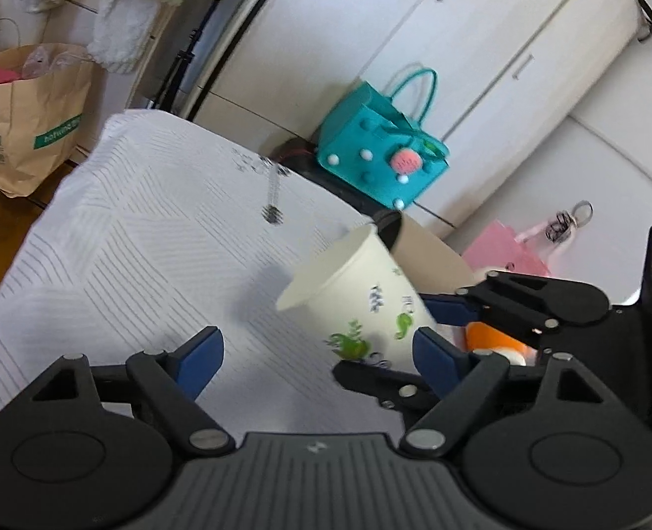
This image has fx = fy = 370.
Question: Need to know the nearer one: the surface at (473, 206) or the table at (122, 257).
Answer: The table at (122, 257)

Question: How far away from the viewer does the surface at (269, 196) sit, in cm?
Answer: 32.7 cm

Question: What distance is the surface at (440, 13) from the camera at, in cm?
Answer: 74.9 cm

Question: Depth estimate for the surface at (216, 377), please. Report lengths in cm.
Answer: 18.4 cm

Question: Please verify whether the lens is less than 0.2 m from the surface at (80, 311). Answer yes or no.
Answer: Yes

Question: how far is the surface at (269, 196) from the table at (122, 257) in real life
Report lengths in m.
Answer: 0.163 m

